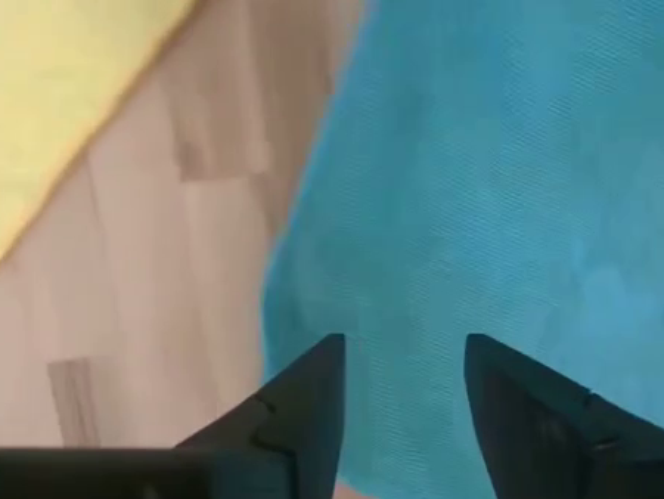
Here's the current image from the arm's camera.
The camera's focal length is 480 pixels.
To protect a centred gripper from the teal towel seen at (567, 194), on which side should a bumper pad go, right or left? right
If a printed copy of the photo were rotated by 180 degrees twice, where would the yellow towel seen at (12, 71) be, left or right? left
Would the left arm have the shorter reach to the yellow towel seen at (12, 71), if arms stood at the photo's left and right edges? yes
